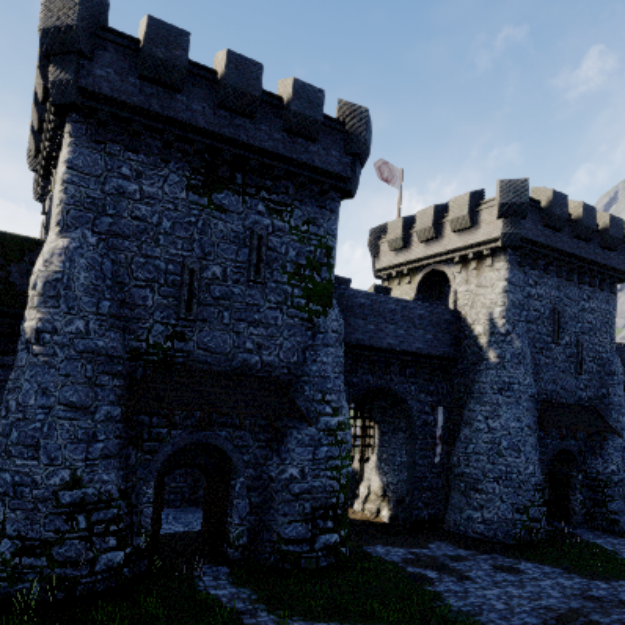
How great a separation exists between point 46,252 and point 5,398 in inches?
170

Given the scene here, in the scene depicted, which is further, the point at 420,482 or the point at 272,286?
the point at 420,482

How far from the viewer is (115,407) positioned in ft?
47.7

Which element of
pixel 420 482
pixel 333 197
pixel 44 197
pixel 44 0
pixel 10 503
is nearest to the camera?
pixel 10 503

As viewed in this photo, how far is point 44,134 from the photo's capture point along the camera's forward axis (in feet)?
58.6

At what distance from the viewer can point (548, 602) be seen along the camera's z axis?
49.8ft

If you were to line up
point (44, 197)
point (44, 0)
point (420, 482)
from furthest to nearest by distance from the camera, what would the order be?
point (420, 482) > point (44, 197) > point (44, 0)

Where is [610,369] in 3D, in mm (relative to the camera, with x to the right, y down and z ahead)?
(16812, 3341, 28857)

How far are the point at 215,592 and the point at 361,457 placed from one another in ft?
47.0

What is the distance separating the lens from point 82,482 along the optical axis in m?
13.3

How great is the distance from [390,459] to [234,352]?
13.2 meters

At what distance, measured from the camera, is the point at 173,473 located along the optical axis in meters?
23.4

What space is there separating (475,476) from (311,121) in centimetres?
1737

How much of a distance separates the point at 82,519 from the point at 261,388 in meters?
6.71

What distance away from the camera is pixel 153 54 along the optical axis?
1572 centimetres

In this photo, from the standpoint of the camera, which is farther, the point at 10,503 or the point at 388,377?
the point at 388,377

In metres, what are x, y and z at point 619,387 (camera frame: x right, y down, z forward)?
(17.39, 4.33, 28.86)

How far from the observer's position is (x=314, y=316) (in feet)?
62.5

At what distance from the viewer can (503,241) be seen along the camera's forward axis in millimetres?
25155

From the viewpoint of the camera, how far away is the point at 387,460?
26.7 meters

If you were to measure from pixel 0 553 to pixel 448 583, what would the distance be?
1363cm

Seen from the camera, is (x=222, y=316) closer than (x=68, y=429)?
No

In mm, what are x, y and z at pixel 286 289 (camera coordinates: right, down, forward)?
(-977, -779, 18508)
